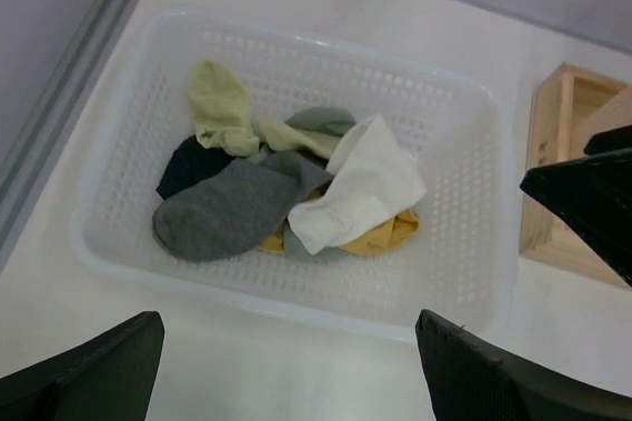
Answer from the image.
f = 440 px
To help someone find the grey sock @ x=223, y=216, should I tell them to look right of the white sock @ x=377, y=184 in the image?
no
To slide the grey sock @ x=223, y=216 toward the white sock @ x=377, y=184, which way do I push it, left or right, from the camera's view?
right
